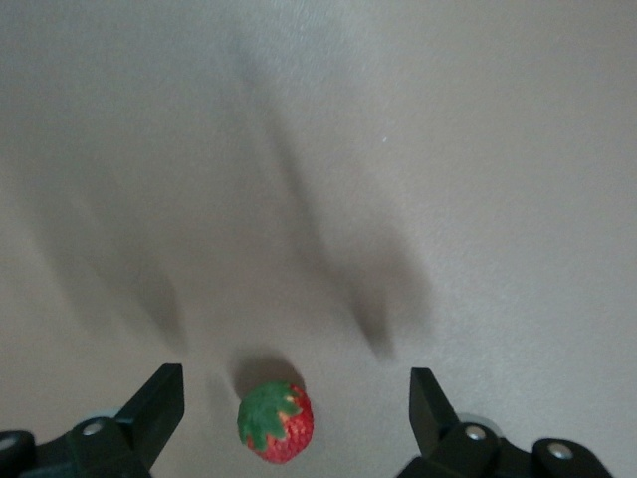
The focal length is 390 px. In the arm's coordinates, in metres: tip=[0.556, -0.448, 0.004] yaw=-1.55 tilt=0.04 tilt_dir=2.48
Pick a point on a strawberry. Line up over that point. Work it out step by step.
Strawberry: at (275, 420)
Where the gripper would land: (297, 389)
Offset right in the image ~ -0.007 m
Offset up in the image ~ -0.007 m
Image right, in the arm's axes = (cos(yaw), sin(yaw)) = (cos(-1.55), sin(-1.55)) = (0.021, -1.000)
Image up, in the arm's axes = (-sin(yaw), cos(yaw)) = (1.000, 0.021)
Move = offset right * image right + offset up * image up = -0.007 * (0.021, -1.000) + (-0.007) * (1.000, 0.021) = (-0.007, 0.007) m
New position = tip + move = (0.556, -0.448) + (-0.007, 0.007) = (0.549, -0.441) m
Distance to move = sqrt((-0.007)**2 + 0.007**2) = 0.010 m
Already lined up (within 0.02 m)? 0.010 < 0.02, so yes
